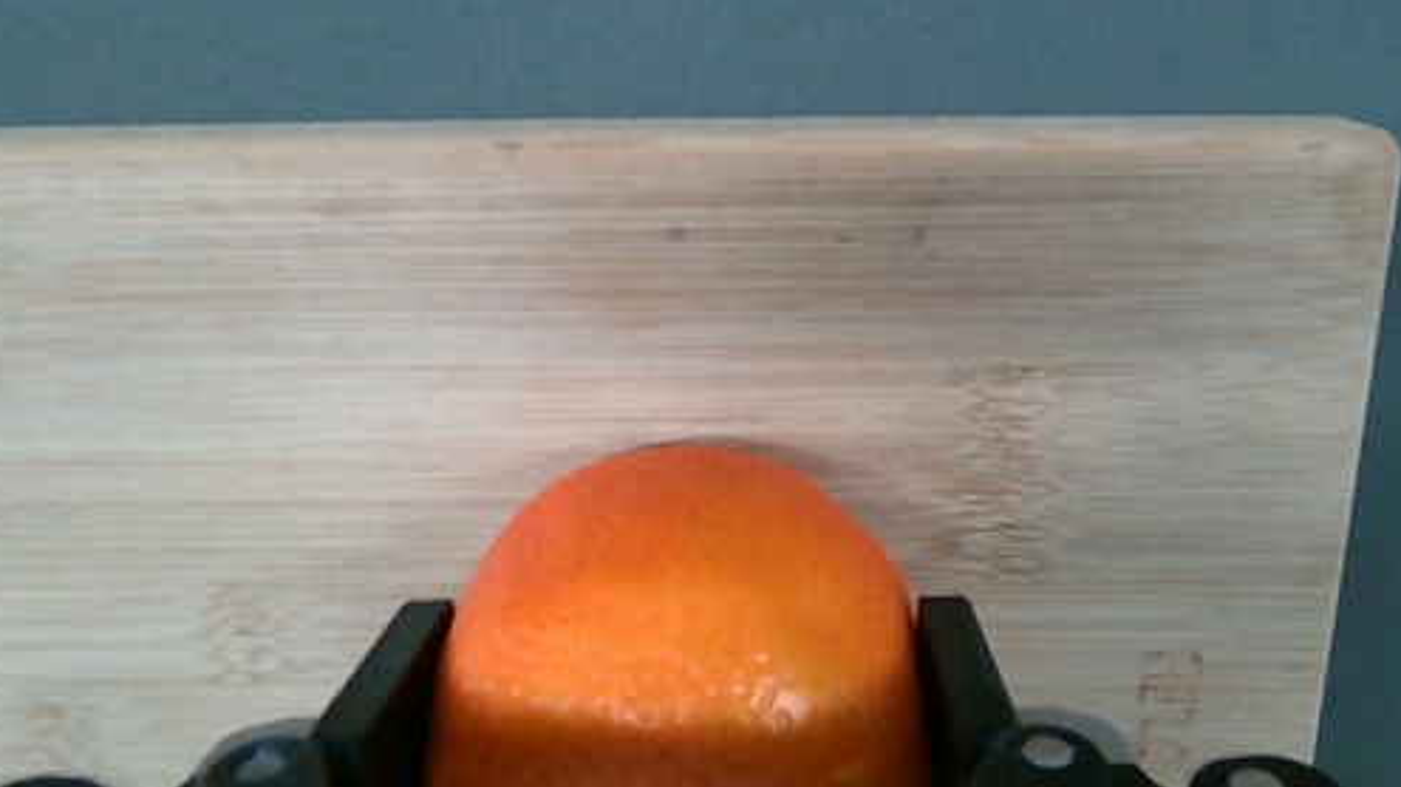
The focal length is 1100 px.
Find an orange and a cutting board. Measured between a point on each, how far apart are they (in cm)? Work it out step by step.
Orange: at (677, 745), depth ≈ 12.2 cm
Cutting board: at (199, 394), depth ≈ 17.0 cm
Offset across the image ≈ 8.5 cm
Depth offset = 17.0 − 12.2 = 4.8 cm
Total distance = √(offset across the image² + depth offset²) = √(8.5² + 4.8²) = 9.8 cm
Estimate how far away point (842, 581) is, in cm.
13.9
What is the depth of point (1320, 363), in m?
0.162
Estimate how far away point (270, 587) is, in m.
0.180
